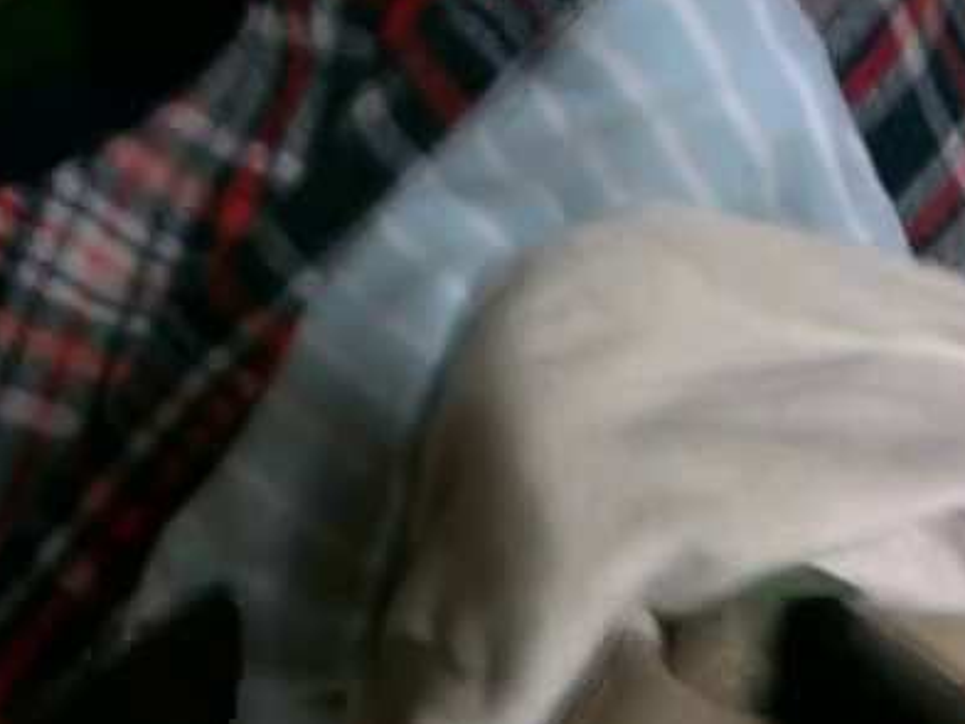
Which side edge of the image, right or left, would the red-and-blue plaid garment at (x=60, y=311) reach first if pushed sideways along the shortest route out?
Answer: left
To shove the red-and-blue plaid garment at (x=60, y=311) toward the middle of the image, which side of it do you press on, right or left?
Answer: left
